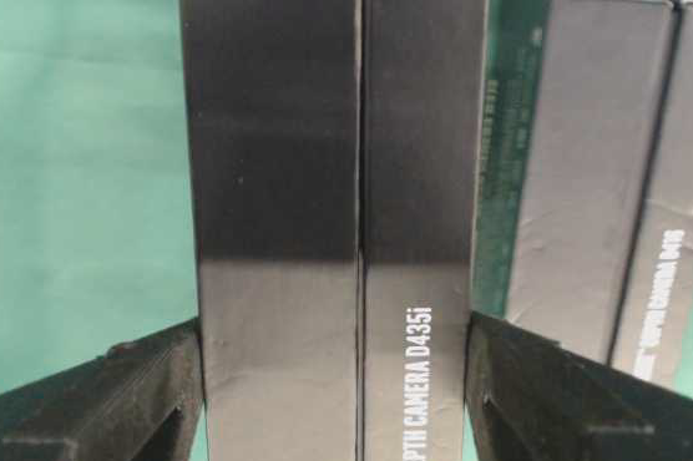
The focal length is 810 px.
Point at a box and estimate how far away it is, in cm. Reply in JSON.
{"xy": [272, 67], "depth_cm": 11.4}
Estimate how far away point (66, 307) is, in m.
0.345
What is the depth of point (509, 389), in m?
0.128
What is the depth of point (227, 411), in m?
0.134
